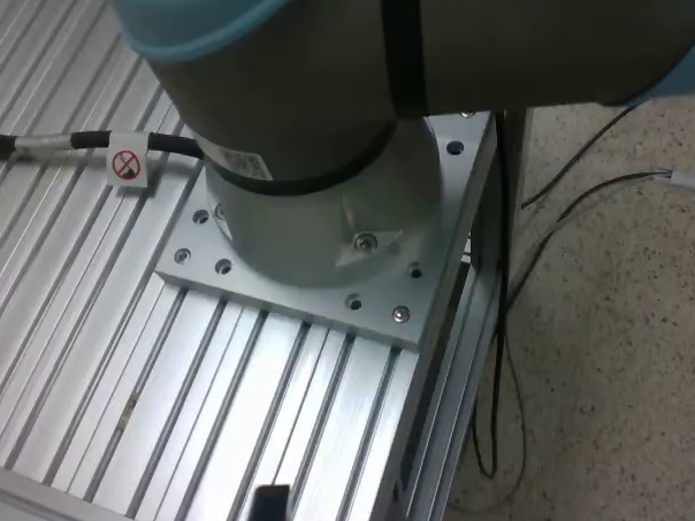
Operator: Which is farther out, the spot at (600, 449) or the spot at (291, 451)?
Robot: The spot at (600, 449)
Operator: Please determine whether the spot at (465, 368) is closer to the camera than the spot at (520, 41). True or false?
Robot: False
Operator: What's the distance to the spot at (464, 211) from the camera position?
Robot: ~45.5 cm
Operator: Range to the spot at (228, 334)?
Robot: ~45.6 cm
